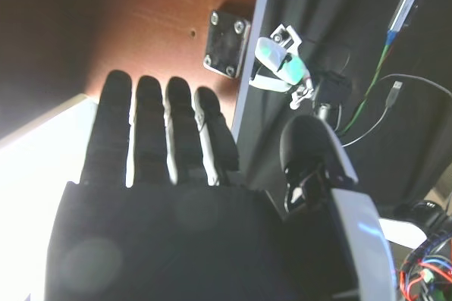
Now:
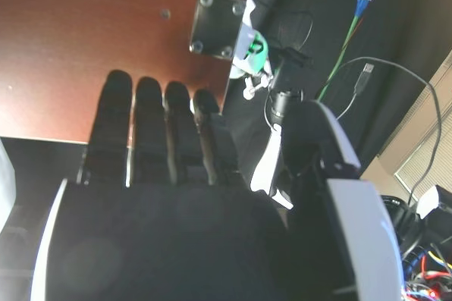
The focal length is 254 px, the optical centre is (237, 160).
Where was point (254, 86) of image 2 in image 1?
[299, 98]
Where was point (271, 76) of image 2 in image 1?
[310, 90]
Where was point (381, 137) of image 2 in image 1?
[433, 174]
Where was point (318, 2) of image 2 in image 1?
[363, 41]
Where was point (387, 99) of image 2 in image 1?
[438, 134]
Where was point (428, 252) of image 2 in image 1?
[450, 238]
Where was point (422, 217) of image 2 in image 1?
out of view
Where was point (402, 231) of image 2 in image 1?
[433, 232]
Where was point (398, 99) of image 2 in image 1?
[451, 135]
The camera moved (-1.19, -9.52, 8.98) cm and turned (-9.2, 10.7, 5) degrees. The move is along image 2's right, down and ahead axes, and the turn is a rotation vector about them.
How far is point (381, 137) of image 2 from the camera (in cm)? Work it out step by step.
Match in image 1: (433, 174)
Lens distortion: too large to triangulate
Estimated depth ≈ 124.9 cm
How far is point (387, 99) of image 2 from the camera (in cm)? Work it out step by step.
Match in image 1: (438, 134)
Lens distortion: too large to triangulate
Estimated depth ≈ 110.2 cm
